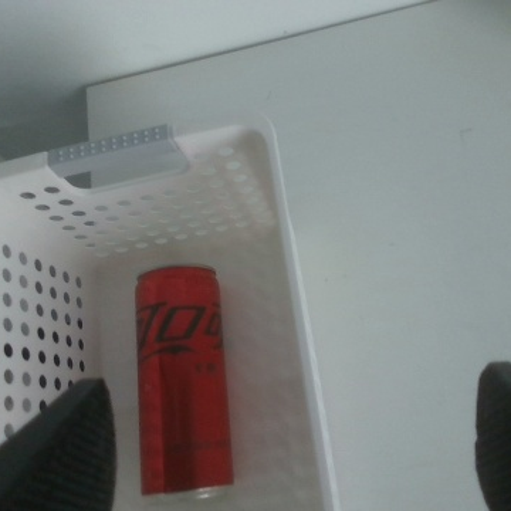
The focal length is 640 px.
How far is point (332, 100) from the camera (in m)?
0.502
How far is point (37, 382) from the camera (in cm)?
39.2
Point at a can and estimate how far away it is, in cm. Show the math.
Position in the image: (182, 378)
Edge pixels: (139, 381), (225, 378)
Span in the image = sqrt((225 - 139)**2 + (381 - 378)**2) = 86 px
Actual span ~ 5.5 cm
Depth = focal length * actual span / span in the image = 640 * 5.5 / 86 = 40.9 cm
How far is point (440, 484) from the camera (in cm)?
39.7
